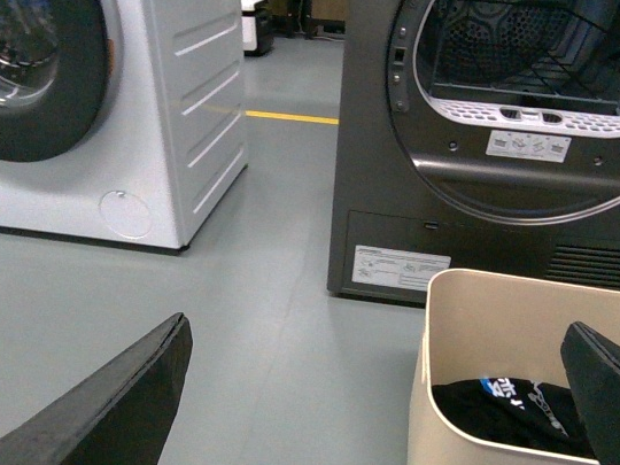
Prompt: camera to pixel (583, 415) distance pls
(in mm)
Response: Around 87mm.

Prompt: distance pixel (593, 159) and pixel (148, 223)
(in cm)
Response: approx 83.6cm

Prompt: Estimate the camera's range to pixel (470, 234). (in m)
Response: Roughly 0.778m.

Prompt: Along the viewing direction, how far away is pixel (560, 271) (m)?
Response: Somewhere near 0.785m.

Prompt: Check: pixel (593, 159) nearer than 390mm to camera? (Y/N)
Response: N

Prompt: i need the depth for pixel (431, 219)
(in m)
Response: Around 0.775m.

